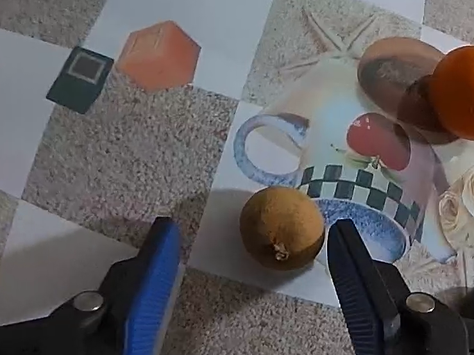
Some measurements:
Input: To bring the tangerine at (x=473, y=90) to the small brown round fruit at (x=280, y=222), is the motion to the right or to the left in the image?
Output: left
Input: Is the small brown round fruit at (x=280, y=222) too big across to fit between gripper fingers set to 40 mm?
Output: no
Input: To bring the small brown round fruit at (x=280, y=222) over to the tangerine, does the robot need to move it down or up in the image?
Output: up
